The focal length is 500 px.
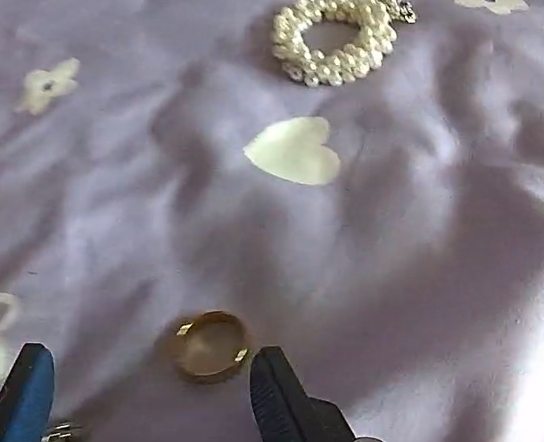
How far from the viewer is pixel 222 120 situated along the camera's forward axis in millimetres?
203

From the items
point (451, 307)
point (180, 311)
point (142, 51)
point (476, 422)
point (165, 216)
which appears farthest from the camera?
point (142, 51)

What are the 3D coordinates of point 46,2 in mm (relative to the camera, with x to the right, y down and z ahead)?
(-148, -154, 291)

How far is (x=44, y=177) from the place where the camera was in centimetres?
20.2

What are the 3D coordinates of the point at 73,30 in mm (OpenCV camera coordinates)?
(-115, -118, 266)

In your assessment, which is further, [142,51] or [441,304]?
[142,51]

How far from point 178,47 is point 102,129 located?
0.06m

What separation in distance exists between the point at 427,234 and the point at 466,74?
0.276 feet

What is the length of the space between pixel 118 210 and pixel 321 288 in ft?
0.28

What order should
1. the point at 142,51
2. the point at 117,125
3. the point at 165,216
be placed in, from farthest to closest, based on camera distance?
the point at 142,51 > the point at 117,125 > the point at 165,216

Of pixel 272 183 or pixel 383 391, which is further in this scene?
pixel 272 183

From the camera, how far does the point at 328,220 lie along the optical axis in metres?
0.17

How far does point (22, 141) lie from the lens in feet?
0.72

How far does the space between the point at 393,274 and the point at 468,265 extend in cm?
2.4

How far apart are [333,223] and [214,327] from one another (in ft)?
0.17

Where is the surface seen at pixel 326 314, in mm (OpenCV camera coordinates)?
(17, 27, 145)

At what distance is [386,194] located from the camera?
0.17m

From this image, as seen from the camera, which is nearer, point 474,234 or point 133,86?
point 474,234

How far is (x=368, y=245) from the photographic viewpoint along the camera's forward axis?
15.8cm

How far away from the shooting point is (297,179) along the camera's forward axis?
0.18 metres

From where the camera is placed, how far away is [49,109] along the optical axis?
0.23 meters

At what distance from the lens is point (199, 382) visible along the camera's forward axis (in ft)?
0.45
